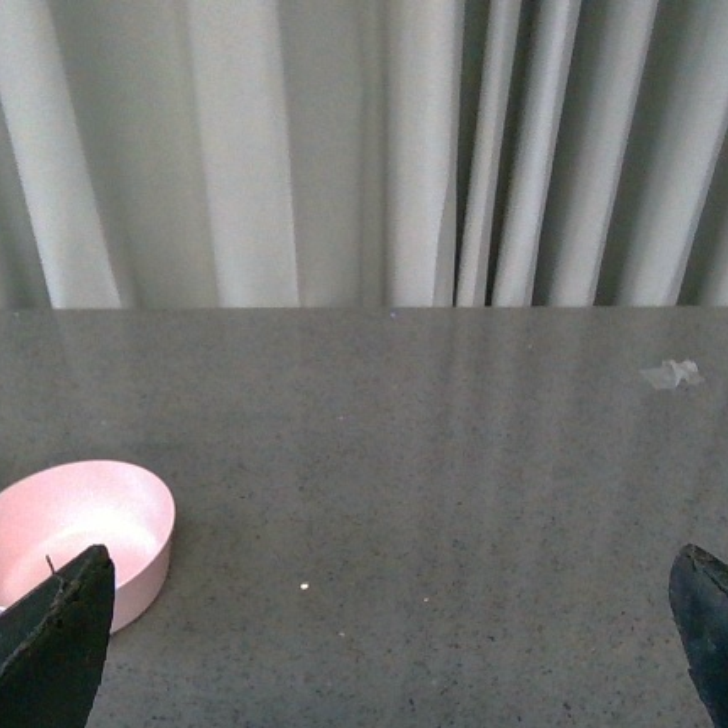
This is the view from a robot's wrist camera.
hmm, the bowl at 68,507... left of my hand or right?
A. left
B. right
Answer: A.
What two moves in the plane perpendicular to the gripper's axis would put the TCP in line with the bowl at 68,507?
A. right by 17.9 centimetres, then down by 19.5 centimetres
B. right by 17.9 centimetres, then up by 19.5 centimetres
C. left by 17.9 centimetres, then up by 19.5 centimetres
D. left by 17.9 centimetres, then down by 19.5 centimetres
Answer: D.
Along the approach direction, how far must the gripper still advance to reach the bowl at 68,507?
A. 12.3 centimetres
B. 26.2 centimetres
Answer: B.
